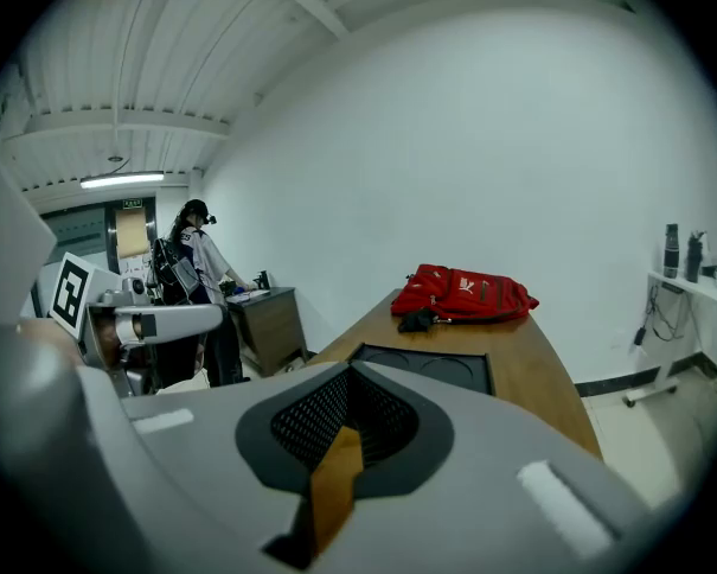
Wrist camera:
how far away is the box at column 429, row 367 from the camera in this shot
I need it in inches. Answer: 10.8in
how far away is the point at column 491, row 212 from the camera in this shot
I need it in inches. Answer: 26.5in
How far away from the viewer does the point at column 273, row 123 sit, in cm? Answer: 113.9cm
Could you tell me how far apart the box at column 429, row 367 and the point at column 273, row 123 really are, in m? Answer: 1.988m
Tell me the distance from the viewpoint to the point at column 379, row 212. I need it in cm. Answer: 94.4cm
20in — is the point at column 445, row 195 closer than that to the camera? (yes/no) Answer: no
